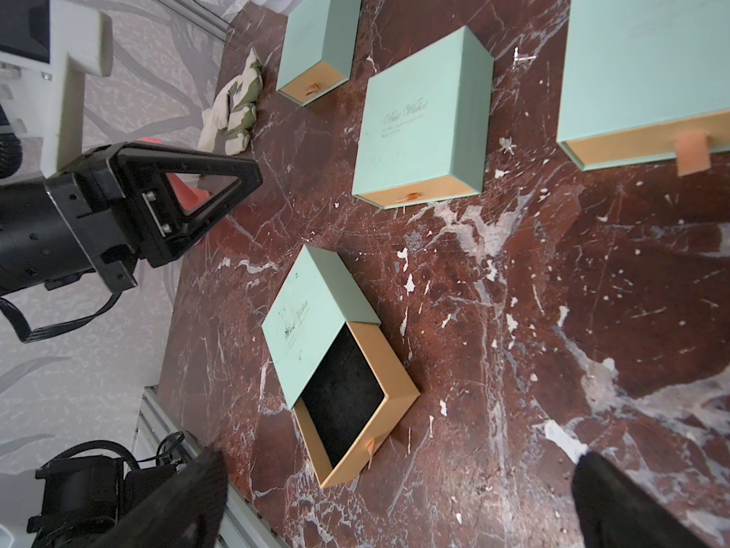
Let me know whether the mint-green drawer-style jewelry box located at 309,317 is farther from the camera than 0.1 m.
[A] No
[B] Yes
B

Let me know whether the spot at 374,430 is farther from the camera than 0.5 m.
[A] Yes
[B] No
B

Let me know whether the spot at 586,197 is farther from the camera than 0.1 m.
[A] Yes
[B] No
A

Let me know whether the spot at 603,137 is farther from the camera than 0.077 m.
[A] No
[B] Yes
B

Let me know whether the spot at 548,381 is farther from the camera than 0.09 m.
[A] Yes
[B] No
A

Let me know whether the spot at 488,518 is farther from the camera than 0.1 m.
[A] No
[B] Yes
B

